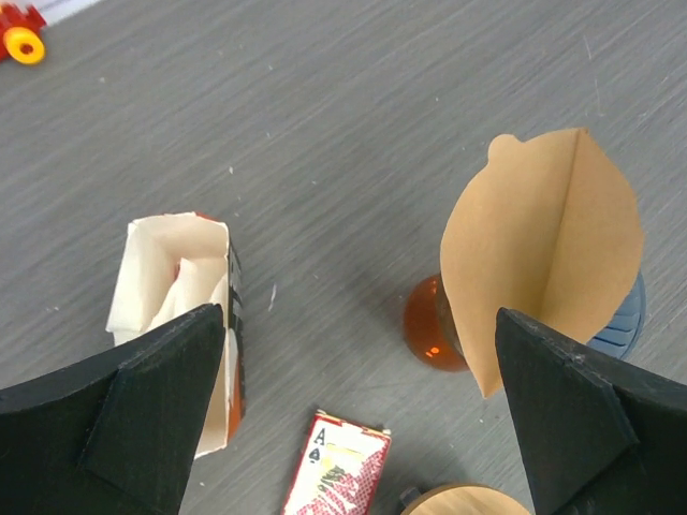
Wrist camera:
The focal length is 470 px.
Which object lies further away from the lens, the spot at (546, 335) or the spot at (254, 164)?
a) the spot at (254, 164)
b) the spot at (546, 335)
a
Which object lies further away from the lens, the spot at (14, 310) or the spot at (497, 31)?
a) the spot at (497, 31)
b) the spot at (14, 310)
a
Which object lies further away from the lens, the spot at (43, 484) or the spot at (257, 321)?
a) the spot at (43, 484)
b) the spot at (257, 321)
b
